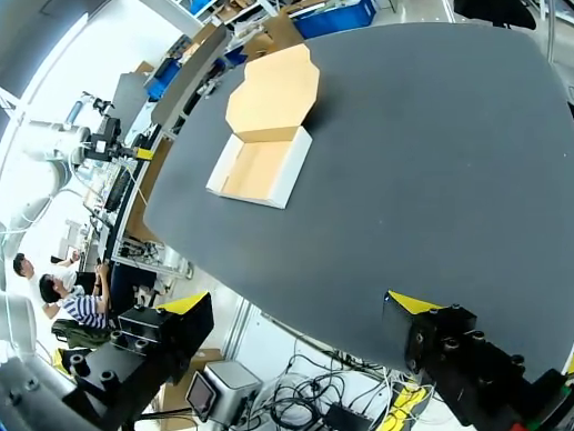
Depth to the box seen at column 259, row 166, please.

18.4 in.

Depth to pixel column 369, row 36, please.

17.0 in.

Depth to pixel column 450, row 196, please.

9.4 in.

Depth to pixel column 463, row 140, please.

9.6 in.

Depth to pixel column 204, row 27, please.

71.1 in.

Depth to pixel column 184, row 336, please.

3.1 in.

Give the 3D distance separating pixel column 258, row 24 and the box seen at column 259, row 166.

118.0 in.

